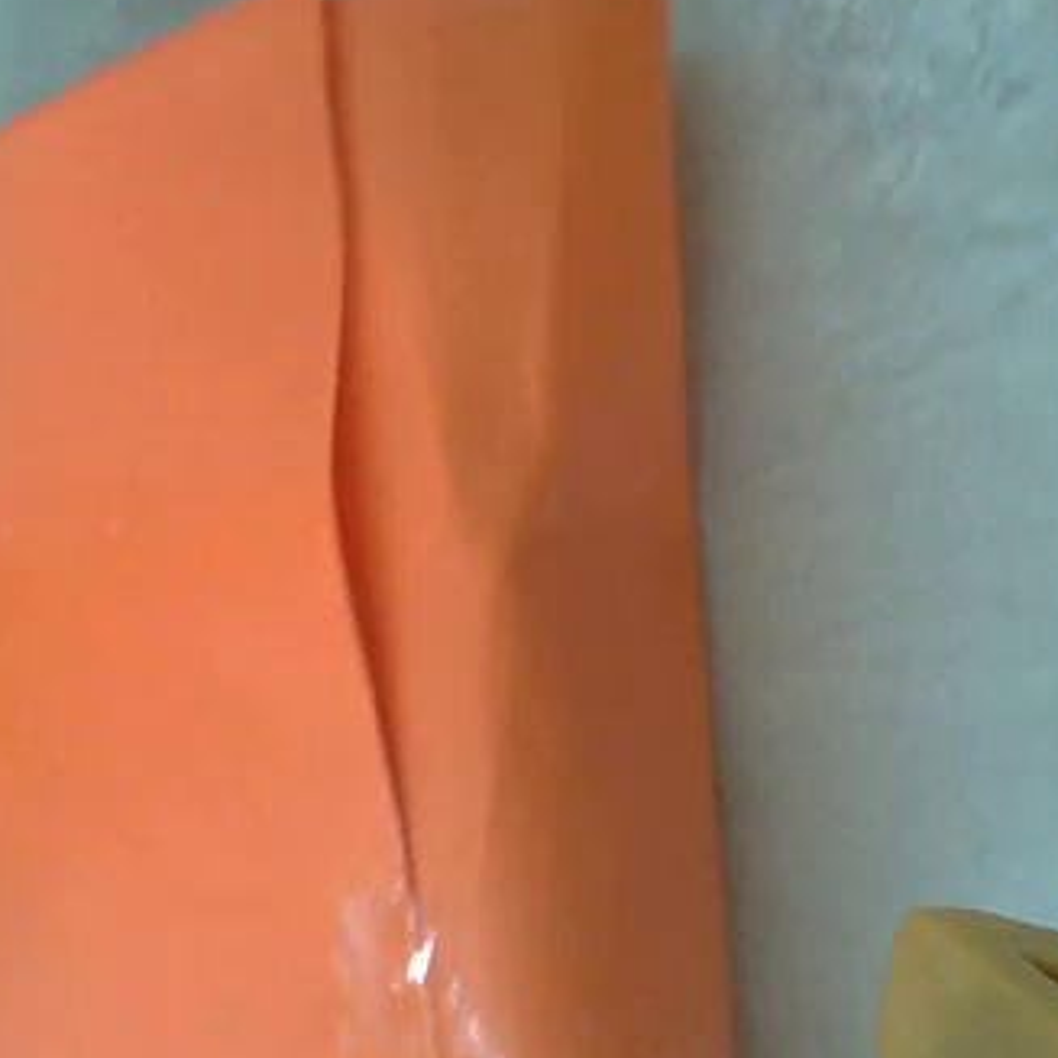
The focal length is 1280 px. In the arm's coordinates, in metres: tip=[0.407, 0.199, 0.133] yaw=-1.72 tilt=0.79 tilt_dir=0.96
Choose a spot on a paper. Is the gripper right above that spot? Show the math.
Paper: pixel (292, 661)
Spot straight below the gripper: (946, 652)
Offset right in the image ≈ -0.059 m
Offset up in the image ≈ 0.003 m
Image right, in the arm's axes = (cos(yaw), sin(yaw)) = (cos(-1.72), sin(-1.72)) = (-0.149, -0.989)
Image up, in the arm's axes = (-sin(yaw), cos(yaw)) = (0.989, -0.149)
Move = offset right × image right + offset up × image up = -0.059 × (-0.149, -0.989) + 0.003 × (0.989, -0.149) = (0.012, 0.058) m
Goal = tip + move = (0.407, 0.199) + (0.012, 0.058) = (0.419, 0.257) m
Length of the move = √(0.012² + 0.058²) = 0.059 m
Lined up (within 0.02 m)? 0.059 ≥ 0.02, so no
